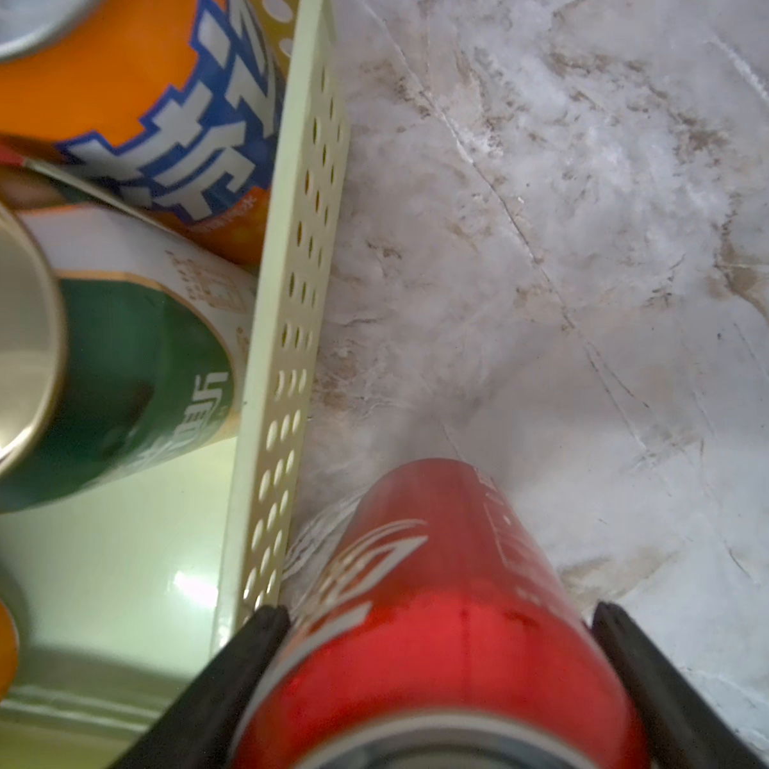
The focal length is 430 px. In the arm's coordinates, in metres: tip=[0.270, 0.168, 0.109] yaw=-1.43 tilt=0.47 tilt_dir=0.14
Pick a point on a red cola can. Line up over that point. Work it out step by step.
Red cola can: pixel (439, 661)
Spot straight below the gripper: (444, 506)
Error right in the image ≈ -0.001 m
Error up in the image ≈ 0.015 m, after correcting for the viewing angle (in raw pixels, the point is below the landing spot)
Image right, in the arm's axes = (cos(yaw), sin(yaw)) = (cos(-1.43), sin(-1.43)) = (0.140, -0.990)
Image up, in the arm's axes = (-sin(yaw), cos(yaw)) = (0.990, 0.140)
Move = error right * image right + error up * image up = -0.001 * (0.140, -0.990) + 0.015 * (0.990, 0.140) = (0.015, 0.003) m
Target = tip + move = (0.270, 0.168) + (0.015, 0.003) = (0.285, 0.171) m
Length of the move = sqrt(0.015^2 + 0.003^2) = 0.015 m
Lined up before moving (within 0.02 m)? 0.015 < 0.02, so yes
